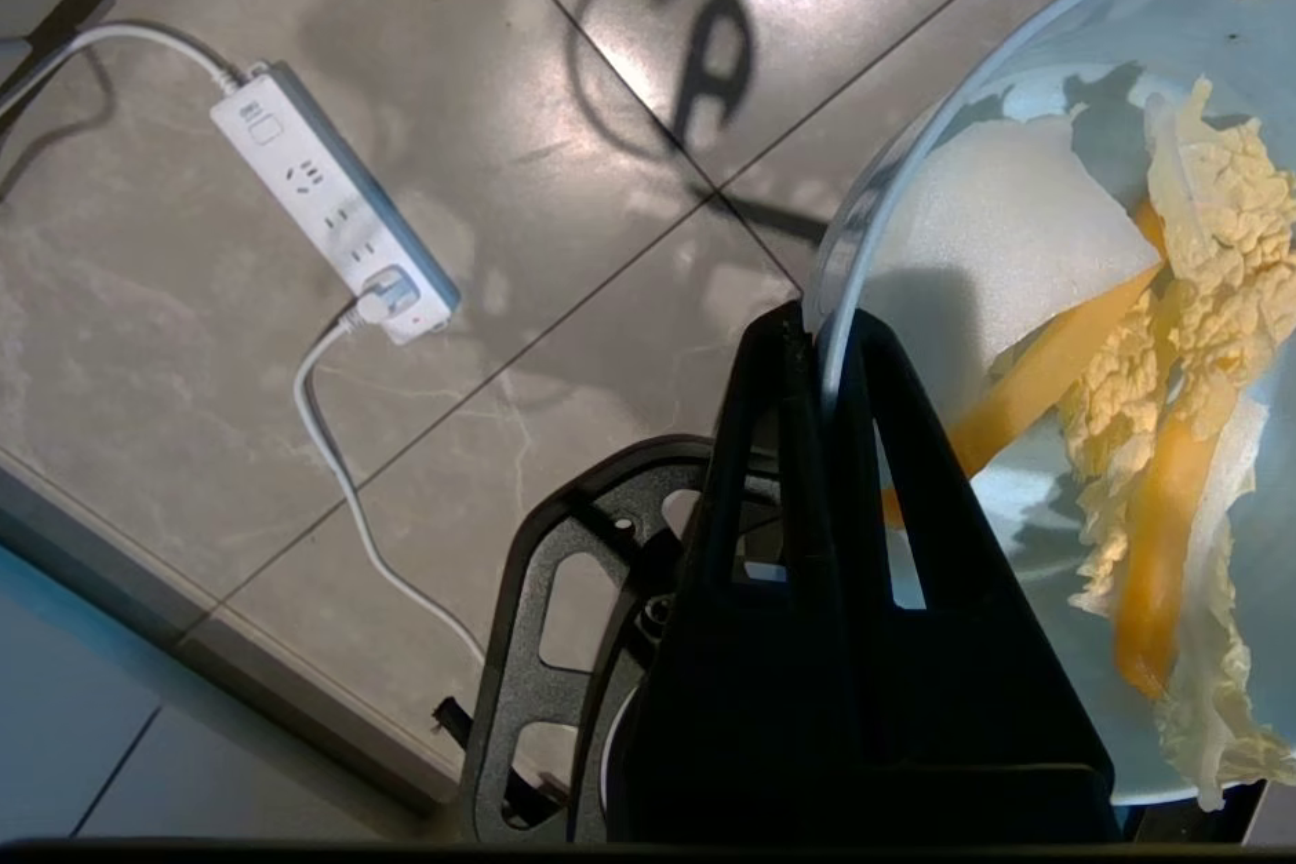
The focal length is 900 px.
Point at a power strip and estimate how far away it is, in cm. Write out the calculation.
Location: (270, 117)
Endpoints: (305, 232), (371, 178)
Apparent size = sqrt((371 - 305)^2 + (232 - 178)^2) = 85 px
Actual size: about 6.3 cm
Depth = focal length * actual size / apparent size = 900 * 6.3 / 85 = 66.7 cm
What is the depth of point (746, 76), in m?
0.676
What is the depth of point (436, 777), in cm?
96.8
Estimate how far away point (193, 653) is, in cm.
87.1
